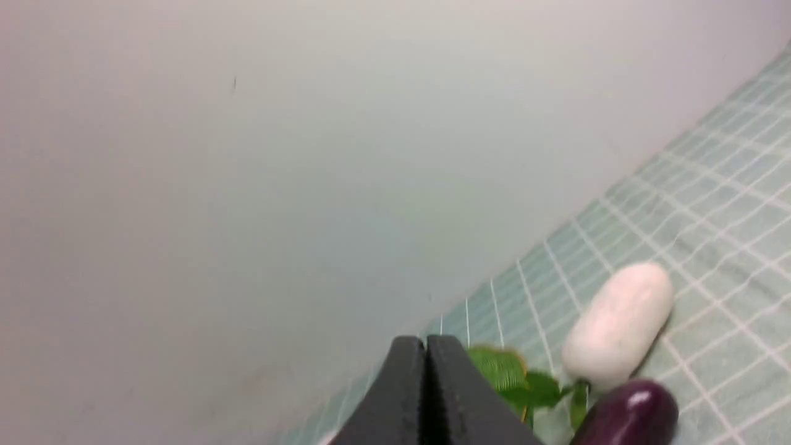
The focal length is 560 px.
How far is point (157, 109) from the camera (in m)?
0.667
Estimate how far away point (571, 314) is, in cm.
55.1
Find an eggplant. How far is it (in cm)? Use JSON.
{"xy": [633, 416], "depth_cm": 34.6}
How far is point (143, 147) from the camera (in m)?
0.683
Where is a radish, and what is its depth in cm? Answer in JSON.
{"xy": [619, 325], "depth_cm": 41.8}
